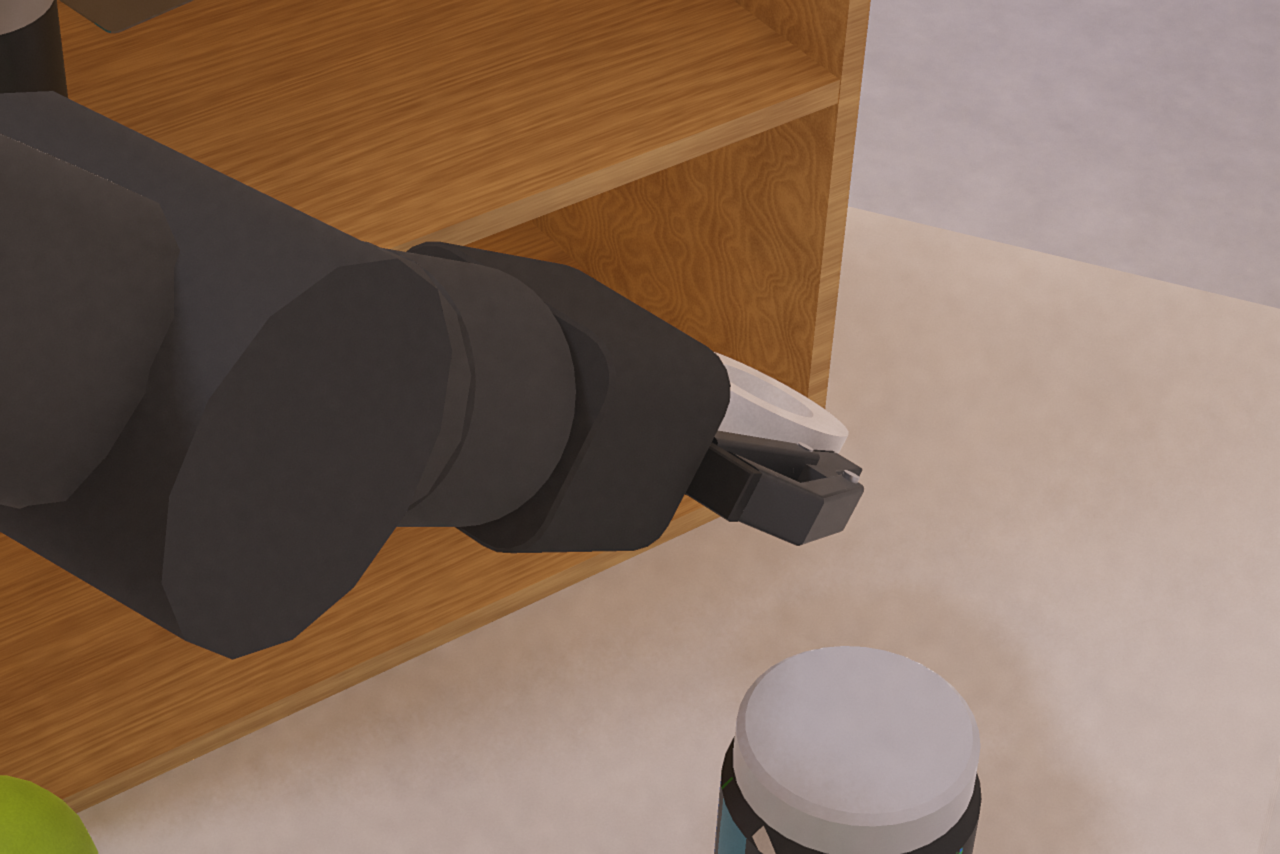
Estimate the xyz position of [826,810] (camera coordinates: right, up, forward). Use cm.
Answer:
(4.3, -8.8, 60.8)

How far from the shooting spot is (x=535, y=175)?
0.76 metres

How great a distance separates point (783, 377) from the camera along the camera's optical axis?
887mm

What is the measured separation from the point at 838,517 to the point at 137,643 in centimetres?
25.4

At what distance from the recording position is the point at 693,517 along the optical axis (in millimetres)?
879

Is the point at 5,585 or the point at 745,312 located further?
the point at 745,312

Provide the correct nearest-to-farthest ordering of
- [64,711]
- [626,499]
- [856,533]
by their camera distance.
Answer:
[626,499], [64,711], [856,533]

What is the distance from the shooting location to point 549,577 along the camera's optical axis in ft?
2.79

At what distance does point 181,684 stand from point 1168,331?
38.9 centimetres

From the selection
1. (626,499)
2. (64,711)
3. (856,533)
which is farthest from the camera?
(856,533)

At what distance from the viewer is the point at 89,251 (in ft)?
1.42

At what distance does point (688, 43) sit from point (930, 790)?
286 millimetres

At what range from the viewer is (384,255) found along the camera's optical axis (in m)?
0.47

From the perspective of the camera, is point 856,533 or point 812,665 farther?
point 856,533

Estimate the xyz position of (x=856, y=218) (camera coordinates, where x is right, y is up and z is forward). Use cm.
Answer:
(8.3, 8.0, 102.0)

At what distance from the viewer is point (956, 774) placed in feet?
2.02

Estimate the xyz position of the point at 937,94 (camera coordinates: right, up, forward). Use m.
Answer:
(0.296, 0.331, 2.650)

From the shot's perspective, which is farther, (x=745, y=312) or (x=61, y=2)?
(x=745, y=312)

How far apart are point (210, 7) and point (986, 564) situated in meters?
0.31

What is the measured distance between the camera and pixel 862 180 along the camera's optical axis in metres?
2.53

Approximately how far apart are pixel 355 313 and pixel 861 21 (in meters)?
0.35

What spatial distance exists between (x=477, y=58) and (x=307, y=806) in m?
0.23

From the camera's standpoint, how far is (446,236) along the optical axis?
736mm
